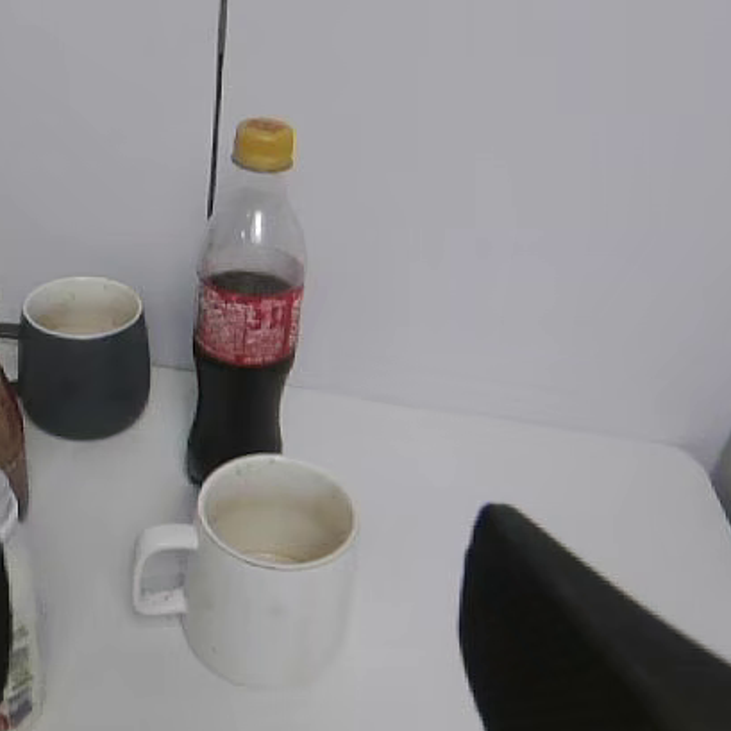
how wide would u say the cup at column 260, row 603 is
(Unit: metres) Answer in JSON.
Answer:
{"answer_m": 0.106}
